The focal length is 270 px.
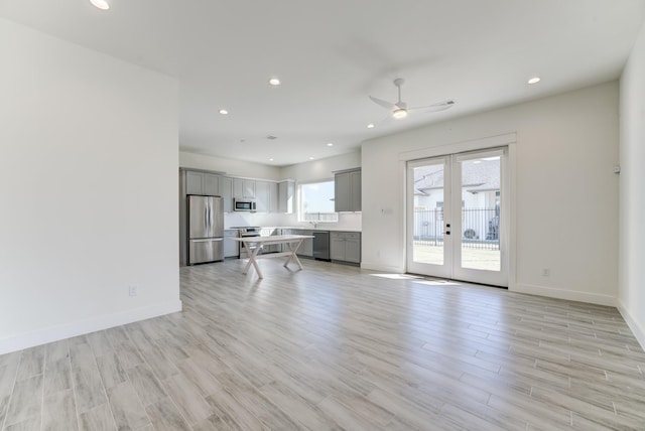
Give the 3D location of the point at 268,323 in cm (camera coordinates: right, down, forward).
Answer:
(-59, 118, 296)

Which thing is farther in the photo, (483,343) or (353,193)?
(353,193)

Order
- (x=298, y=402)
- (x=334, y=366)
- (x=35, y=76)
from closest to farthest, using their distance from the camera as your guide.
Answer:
(x=298, y=402), (x=334, y=366), (x=35, y=76)

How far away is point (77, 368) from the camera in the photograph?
6.89ft

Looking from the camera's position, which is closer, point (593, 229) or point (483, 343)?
point (483, 343)

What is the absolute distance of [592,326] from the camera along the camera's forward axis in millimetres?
2861

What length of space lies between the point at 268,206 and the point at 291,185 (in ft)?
3.26

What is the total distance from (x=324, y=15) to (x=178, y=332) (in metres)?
3.26

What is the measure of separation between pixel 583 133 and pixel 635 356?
2.84 meters

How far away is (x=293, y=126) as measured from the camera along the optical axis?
519 centimetres

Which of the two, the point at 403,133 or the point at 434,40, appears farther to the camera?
the point at 403,133

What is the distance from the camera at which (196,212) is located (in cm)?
655

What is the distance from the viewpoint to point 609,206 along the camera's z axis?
3496 millimetres

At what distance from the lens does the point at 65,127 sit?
8.70ft

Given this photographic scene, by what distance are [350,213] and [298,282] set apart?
10.2 ft

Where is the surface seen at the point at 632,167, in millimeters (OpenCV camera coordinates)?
(3276, -506, 2875)

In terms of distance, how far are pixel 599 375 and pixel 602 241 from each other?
239cm

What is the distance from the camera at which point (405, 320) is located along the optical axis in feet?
9.94

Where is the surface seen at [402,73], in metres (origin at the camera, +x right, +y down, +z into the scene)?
(0.95, -1.70, 3.24)

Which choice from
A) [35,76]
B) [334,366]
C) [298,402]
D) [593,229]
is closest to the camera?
[298,402]

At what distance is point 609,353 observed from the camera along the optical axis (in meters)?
2.30

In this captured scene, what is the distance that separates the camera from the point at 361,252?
6.34 meters

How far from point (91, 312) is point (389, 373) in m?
2.94
